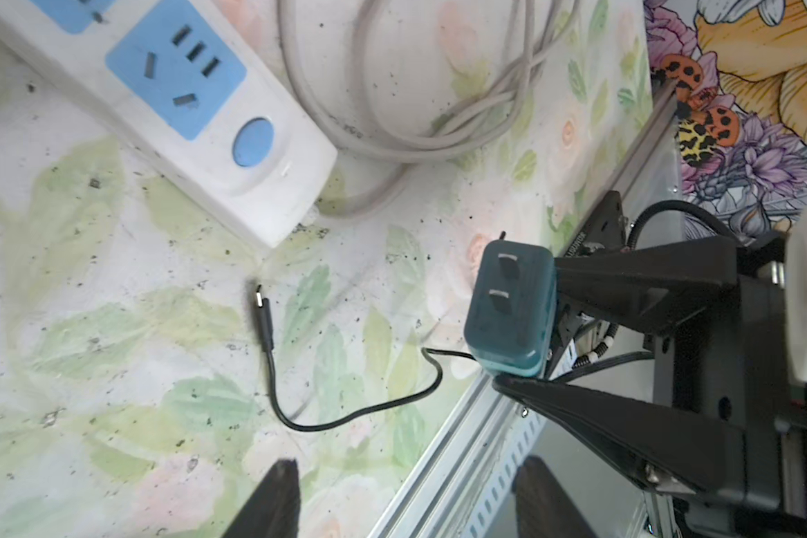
The held plug is approximately 2.9 centimeters in width.
